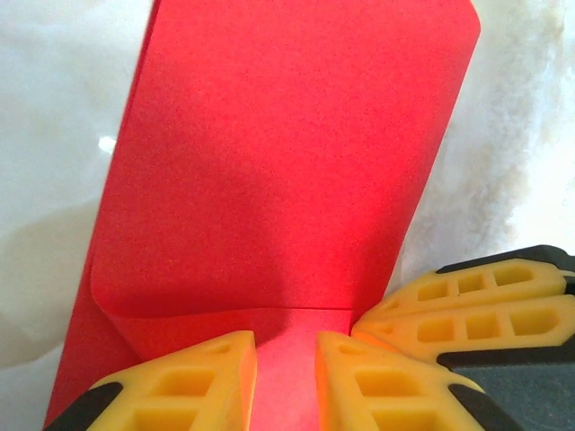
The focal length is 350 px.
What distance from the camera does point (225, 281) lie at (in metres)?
0.085

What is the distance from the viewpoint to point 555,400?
69 mm

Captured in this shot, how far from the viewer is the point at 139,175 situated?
6.8 centimetres

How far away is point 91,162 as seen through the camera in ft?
0.204

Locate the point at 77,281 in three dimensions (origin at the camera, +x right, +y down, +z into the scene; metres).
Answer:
(-0.038, 0.012, 0.065)

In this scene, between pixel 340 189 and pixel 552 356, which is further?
pixel 340 189

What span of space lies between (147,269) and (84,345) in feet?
0.061

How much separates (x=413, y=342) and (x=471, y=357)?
16 millimetres

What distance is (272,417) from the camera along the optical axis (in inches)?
4.22

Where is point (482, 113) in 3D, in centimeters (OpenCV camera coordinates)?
(7.9, -4.1, 13.8)

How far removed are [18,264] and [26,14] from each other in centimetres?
4.0

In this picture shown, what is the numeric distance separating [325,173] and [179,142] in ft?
0.135

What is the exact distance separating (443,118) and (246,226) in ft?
0.274

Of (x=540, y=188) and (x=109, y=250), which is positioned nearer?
(x=109, y=250)

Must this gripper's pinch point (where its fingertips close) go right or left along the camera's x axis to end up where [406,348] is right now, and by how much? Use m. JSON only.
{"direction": "right", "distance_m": 0.032}

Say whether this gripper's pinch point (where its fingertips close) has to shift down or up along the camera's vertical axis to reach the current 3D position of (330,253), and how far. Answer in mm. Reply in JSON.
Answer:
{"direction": "up", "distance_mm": 24}

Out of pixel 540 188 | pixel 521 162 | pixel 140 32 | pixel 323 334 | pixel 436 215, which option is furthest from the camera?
pixel 540 188

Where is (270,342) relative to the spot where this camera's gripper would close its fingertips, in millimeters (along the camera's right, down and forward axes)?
(-4, 0, 5)

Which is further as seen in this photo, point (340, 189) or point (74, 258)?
point (340, 189)

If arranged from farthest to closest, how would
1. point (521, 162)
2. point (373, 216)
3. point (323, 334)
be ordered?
point (521, 162), point (373, 216), point (323, 334)

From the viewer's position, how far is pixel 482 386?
0.247ft

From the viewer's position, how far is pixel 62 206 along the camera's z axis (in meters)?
0.061

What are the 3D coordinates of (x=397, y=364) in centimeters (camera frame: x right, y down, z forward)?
(2.4, 3.0, 7.2)

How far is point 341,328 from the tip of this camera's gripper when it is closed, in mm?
29

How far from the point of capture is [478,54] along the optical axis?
5.00 inches

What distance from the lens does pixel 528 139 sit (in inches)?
6.67
